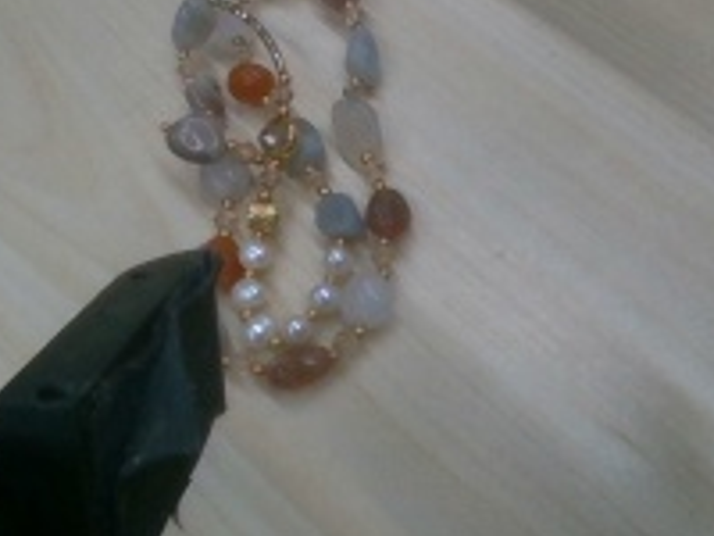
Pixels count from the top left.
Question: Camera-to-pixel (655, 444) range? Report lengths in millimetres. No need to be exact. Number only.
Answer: 119

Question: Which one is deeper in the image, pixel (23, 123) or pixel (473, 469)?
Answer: pixel (23, 123)

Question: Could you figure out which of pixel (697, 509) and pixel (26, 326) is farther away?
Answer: pixel (26, 326)

